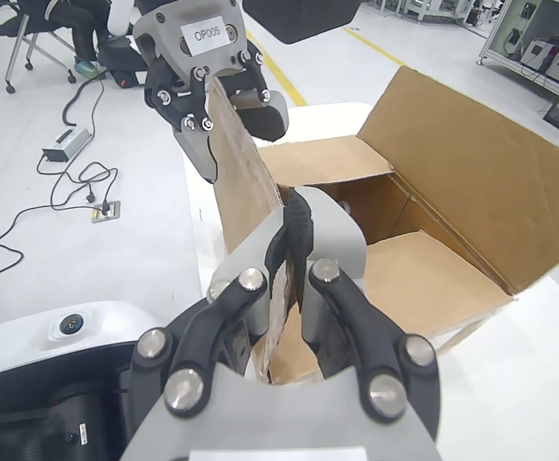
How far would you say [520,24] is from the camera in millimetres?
2386

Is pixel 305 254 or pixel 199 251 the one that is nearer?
pixel 305 254

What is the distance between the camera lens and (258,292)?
0.274ft

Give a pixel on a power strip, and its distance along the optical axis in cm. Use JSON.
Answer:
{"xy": [69, 138], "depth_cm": 147.9}

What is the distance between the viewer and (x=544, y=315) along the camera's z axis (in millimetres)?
409

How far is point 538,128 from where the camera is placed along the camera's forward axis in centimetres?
194.6

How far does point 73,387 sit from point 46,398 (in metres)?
0.06

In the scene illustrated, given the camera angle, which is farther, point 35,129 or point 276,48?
point 276,48

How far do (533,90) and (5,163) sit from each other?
442.8cm

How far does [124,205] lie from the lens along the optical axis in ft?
4.21

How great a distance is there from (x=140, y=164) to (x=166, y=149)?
0.566 feet

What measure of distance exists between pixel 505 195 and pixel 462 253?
7.0 centimetres

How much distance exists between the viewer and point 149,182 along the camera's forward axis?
1379mm

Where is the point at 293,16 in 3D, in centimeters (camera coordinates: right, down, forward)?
(0.5, -9.7, 11.2)

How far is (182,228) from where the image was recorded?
48.10 inches

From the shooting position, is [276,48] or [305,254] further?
[276,48]

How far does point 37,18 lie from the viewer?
162.7 cm

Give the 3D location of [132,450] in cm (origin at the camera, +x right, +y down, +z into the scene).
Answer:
(-2.9, 4.3, 5.4)
